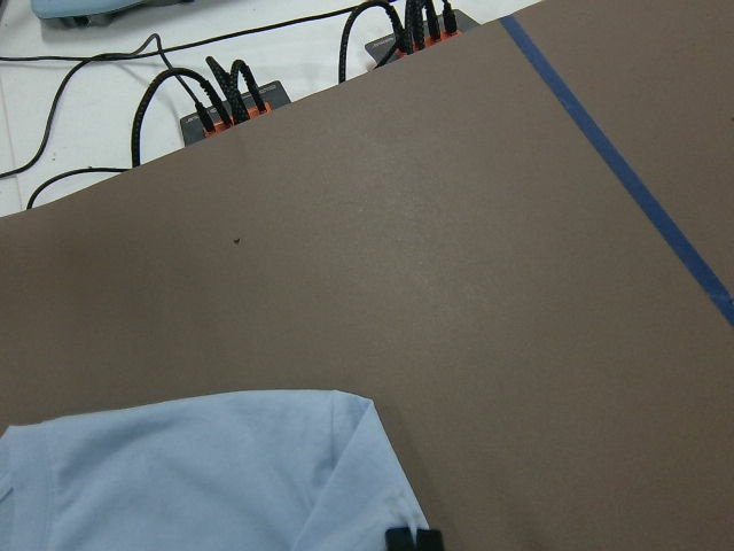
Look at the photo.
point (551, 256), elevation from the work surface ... 0.0 centimetres.
